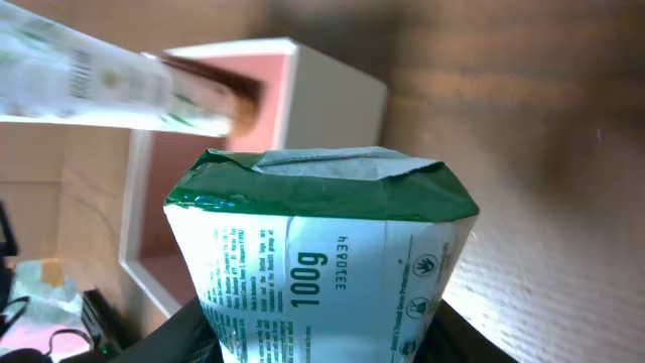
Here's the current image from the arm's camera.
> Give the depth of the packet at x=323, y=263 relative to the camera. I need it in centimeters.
The packet at x=323, y=263 sits about 5.6 cm away.
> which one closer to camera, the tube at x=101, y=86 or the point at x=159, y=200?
Pretty sure it's the tube at x=101, y=86.
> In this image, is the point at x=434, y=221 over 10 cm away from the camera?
no
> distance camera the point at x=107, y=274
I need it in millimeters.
I'd estimate 603 mm.
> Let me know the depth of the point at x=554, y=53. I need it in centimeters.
The camera is 16.0 cm from the point at x=554, y=53.
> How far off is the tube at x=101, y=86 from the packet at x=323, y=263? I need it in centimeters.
~23.5 cm
